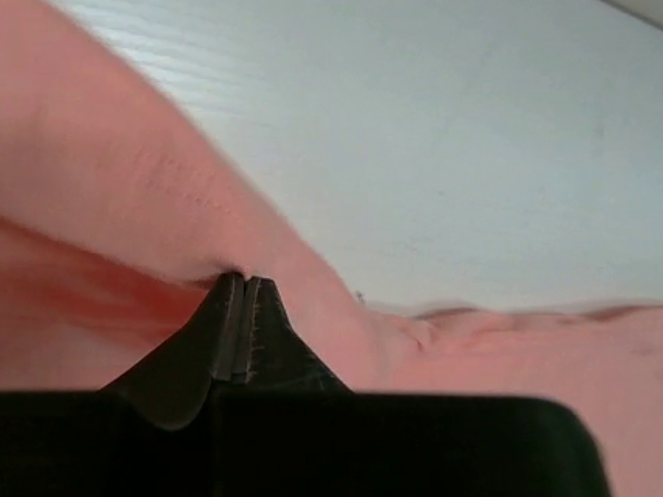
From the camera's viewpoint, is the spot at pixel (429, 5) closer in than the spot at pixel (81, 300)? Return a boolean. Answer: False
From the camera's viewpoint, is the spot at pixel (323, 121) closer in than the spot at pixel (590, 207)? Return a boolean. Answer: True
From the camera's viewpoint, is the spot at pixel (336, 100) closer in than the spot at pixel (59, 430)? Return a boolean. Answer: False
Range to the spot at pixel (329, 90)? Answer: Approx. 24.8 centimeters
